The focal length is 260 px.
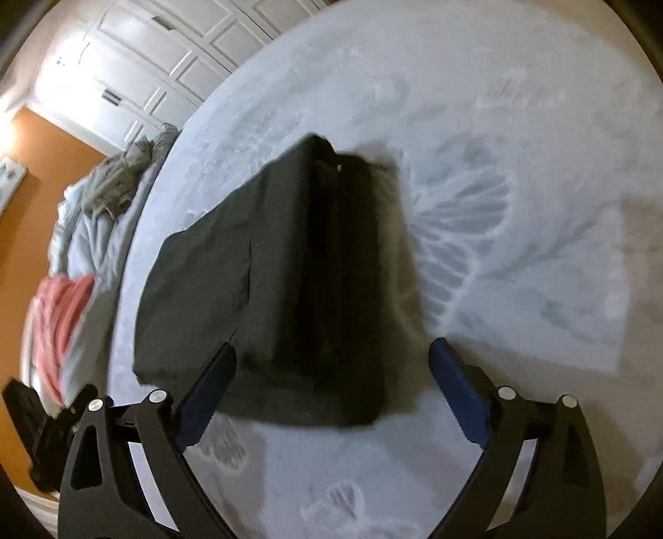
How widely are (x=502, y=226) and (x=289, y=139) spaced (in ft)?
0.831

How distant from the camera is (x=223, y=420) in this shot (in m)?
0.179

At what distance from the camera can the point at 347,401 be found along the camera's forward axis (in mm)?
123

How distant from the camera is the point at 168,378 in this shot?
194mm

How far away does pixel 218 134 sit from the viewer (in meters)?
0.501

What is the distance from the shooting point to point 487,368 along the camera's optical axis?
9.6cm

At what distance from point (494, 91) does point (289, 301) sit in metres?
0.227

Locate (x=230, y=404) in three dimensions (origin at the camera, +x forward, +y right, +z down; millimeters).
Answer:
(168, -78, 105)

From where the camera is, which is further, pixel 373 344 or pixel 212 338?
pixel 212 338

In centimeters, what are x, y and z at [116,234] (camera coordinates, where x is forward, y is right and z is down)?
(79.3, -90.7, -15.1)

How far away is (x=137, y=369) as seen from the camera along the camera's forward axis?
228mm

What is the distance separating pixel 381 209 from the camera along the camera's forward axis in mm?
164

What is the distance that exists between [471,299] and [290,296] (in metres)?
0.092

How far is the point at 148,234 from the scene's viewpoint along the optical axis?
576mm

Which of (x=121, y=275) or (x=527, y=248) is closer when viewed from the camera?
(x=527, y=248)

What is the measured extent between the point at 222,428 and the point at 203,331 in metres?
0.088
